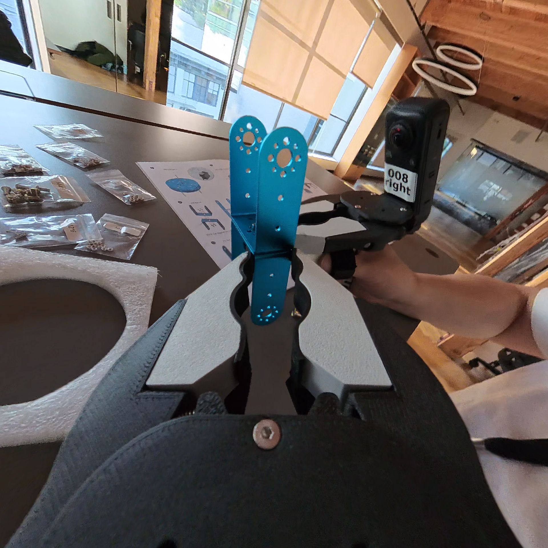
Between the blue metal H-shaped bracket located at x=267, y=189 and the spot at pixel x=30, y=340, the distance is 0.164 m.
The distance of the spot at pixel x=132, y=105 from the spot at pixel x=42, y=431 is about 0.621 m.
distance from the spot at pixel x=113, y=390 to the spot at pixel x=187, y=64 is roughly 4.187 m
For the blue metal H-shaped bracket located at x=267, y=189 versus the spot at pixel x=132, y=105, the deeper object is the spot at pixel x=132, y=105.
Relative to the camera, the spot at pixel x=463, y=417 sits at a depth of 0.224 m.
